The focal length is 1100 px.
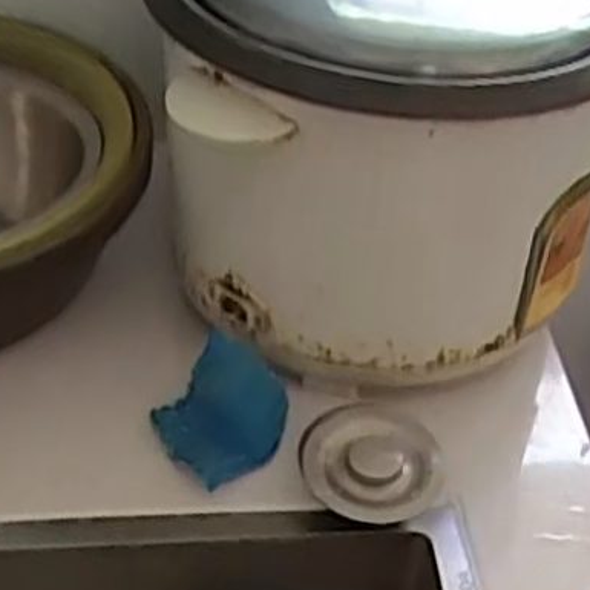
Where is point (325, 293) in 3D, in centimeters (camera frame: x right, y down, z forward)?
(2.1, -0.1, 75.0)

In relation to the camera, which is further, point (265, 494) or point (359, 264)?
point (359, 264)

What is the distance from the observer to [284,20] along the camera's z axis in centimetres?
58.5

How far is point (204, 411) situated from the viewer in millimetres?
670

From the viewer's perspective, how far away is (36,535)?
24.78 inches

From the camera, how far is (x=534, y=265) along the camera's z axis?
678 millimetres

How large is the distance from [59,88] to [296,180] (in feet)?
0.794

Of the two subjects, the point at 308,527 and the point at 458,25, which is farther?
the point at 458,25

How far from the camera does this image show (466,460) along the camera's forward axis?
0.684 metres

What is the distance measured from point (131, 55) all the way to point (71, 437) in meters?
0.300

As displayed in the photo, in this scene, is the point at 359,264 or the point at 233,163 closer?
the point at 233,163

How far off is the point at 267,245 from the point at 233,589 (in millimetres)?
216

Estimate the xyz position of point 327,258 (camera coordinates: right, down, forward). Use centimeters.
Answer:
(2.1, -2.4, 71.4)

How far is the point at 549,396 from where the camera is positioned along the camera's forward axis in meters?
0.714

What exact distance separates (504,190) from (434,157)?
0.074 metres

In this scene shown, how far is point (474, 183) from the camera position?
0.633 m

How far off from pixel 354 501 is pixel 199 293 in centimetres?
17.4

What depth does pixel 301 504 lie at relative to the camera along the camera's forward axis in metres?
0.634

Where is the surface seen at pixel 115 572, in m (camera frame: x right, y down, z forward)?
(-0.106, 0.163, 0.642)

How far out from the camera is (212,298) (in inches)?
27.71

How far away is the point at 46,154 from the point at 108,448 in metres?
0.209
